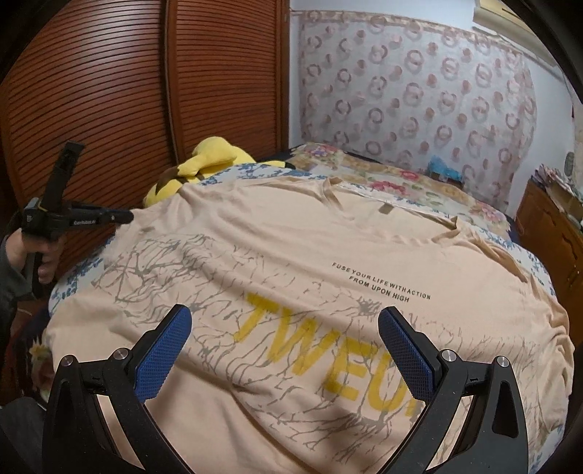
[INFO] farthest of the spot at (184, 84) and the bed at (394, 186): the bed at (394, 186)
